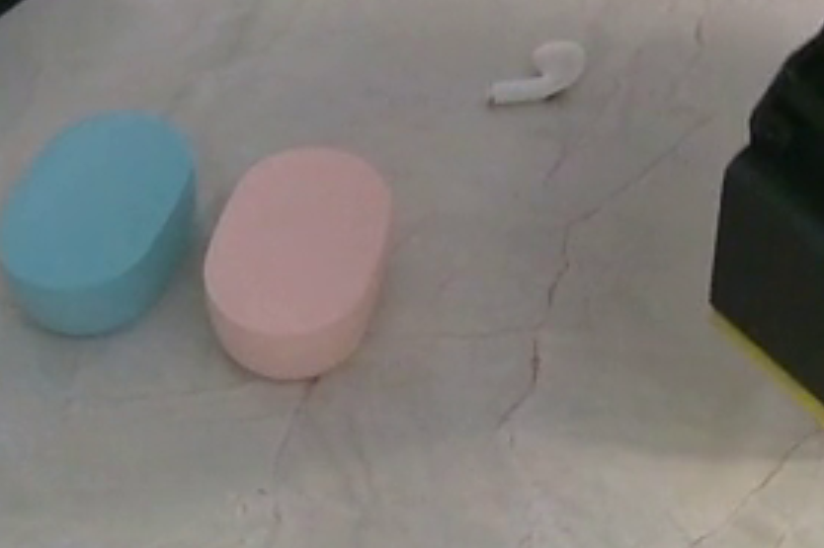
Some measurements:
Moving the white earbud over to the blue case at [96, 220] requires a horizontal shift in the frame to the left.
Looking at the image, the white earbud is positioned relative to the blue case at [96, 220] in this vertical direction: up.
